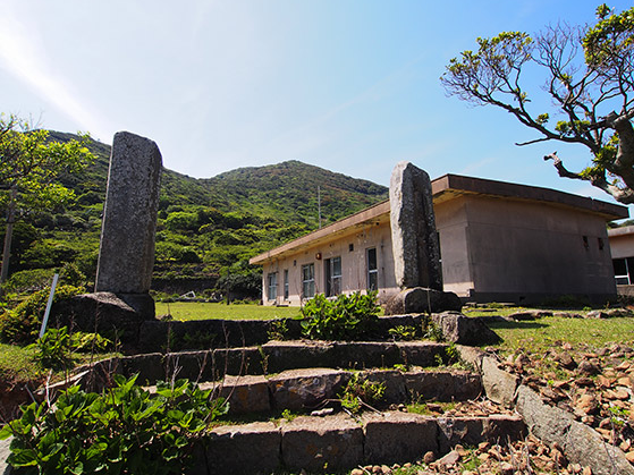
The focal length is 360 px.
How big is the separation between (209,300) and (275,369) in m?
19.5

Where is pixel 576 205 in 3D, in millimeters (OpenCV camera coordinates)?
(8217, -1006, 11595)

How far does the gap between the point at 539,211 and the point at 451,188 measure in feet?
14.0

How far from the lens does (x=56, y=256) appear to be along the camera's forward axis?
26.2 metres

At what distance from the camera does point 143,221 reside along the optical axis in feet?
15.7

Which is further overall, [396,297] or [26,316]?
[396,297]

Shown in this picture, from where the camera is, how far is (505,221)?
34.0 ft

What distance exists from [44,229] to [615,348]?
44.3 metres

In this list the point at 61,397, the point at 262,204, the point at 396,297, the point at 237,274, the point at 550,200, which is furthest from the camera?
the point at 262,204

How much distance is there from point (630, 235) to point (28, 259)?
113 feet

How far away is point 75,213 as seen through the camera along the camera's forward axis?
41798 millimetres

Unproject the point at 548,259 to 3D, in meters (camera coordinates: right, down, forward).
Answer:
(7.06, 0.66, 11.20)

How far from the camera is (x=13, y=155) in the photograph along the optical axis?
37.0 ft

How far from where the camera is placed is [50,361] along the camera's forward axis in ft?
10.8

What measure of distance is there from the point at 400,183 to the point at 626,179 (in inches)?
278

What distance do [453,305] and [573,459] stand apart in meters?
3.10

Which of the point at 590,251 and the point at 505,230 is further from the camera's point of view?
the point at 590,251

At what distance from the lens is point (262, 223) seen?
53.5m

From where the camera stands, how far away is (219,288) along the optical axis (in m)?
25.9

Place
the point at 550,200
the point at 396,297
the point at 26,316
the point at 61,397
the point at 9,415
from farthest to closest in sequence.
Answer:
the point at 550,200
the point at 396,297
the point at 26,316
the point at 9,415
the point at 61,397

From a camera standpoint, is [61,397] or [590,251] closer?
[61,397]

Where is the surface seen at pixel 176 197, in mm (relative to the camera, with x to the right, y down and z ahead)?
(-23133, -6517, 59387)

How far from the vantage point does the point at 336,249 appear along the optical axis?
49.3 ft
